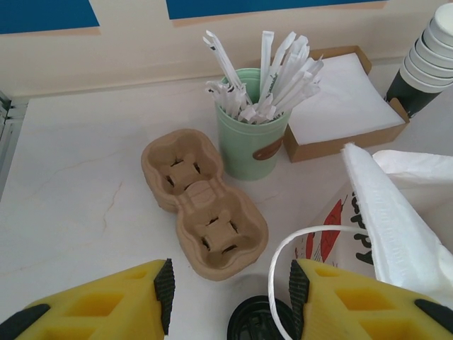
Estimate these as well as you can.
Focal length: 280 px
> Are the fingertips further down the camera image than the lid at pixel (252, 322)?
No.
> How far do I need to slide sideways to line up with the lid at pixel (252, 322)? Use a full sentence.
I need to move sideways to line up with the lid at pixel (252, 322), and the move is 29mm right.
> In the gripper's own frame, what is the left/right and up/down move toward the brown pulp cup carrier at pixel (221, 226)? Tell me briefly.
Go 11mm left and 170mm down.
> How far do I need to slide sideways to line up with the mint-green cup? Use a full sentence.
I need to move sideways to line up with the mint-green cup, and the move is 28mm right.
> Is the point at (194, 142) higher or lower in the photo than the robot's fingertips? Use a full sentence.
In the photo, the point at (194, 142) appears higher than the robot's fingertips.
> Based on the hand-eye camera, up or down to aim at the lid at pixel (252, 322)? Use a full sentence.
Judging by the wrist camera, the tool tip reaches alignment with the lid at pixel (252, 322) by moving down.
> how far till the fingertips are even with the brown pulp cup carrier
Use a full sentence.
Moving straight along its axis, the tool tip reaches the level of the brown pulp cup carrier after 250mm.
